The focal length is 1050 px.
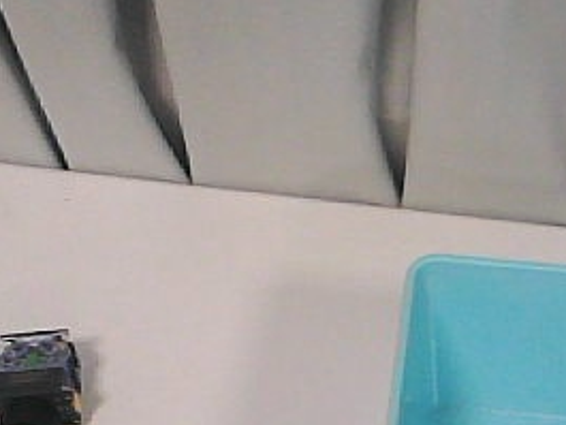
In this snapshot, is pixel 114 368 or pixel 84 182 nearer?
pixel 114 368

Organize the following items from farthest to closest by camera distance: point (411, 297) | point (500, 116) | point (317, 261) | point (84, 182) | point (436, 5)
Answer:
point (84, 182) > point (317, 261) > point (500, 116) > point (436, 5) > point (411, 297)

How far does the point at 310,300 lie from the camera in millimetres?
576

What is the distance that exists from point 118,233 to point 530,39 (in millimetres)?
262

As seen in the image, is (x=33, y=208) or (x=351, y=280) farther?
(x=33, y=208)

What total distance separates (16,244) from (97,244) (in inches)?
1.79

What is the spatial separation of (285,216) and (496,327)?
189 millimetres

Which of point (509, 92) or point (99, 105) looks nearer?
point (509, 92)

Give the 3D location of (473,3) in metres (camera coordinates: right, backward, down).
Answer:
(0.087, -0.484, -0.096)

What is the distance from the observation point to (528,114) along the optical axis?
538 millimetres

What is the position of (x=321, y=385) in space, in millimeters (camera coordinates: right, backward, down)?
(19, -534, 88)

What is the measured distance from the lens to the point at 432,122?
0.554 meters

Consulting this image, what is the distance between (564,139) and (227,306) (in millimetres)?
203

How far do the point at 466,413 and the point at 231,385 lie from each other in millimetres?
121

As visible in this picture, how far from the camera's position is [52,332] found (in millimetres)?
536

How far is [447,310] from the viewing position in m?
0.464

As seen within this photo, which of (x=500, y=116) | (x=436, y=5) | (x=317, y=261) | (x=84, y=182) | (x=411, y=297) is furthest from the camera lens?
(x=84, y=182)

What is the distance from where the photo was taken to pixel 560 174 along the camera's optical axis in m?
0.570

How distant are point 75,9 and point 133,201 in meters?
0.139

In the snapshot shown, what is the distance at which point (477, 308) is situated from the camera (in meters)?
0.459

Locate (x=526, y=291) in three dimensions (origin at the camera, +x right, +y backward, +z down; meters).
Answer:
(0.105, -0.445, 0.034)

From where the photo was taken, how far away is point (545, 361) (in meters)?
0.475

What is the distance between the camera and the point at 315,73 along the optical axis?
54.1 cm
